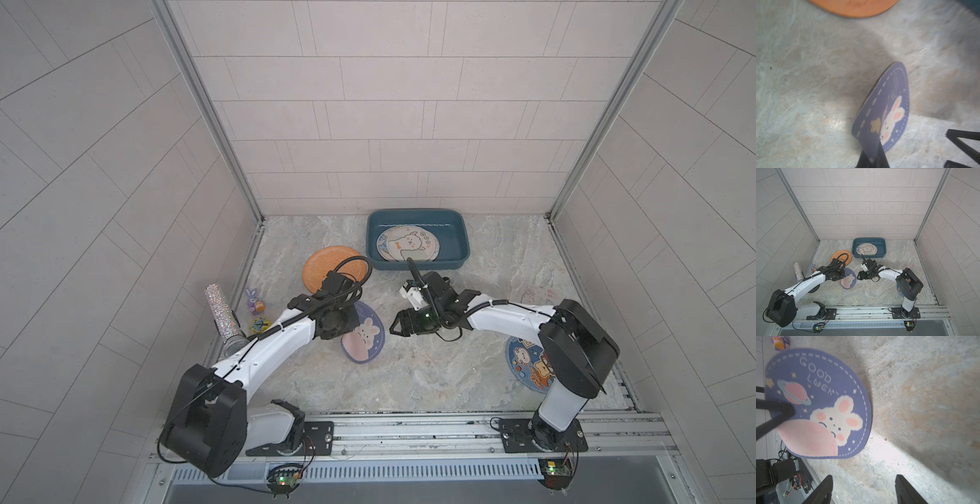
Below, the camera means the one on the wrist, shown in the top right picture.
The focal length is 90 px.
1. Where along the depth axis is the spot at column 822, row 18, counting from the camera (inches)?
5.2 inches
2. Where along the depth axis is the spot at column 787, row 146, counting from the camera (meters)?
0.146 meters
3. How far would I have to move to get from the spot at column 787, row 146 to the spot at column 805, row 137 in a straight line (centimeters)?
2.6 centimeters
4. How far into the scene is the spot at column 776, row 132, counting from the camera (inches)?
5.5 inches
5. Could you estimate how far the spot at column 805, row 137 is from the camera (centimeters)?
14.9 centimeters
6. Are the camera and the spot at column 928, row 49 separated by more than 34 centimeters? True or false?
False
